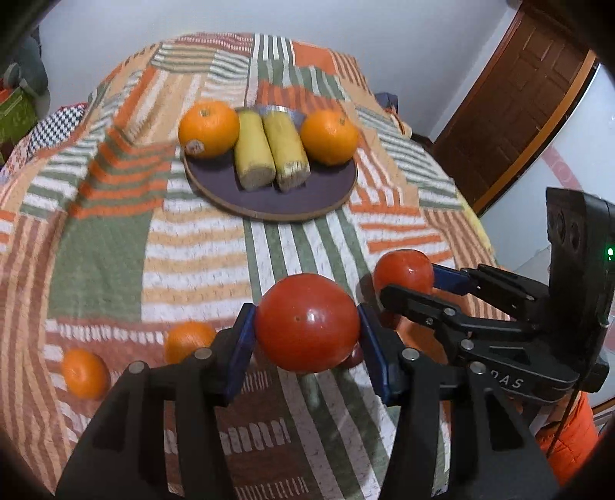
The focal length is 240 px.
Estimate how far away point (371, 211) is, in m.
0.244
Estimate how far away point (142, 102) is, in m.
0.220
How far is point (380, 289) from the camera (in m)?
0.158
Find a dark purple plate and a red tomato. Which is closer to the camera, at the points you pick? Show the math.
Dark purple plate: pixel (327, 188), depth ≈ 24.4 cm
Red tomato: pixel (306, 323), depth ≈ 9.2 cm
Depths: 9.2 < 24.4
Closer: red tomato
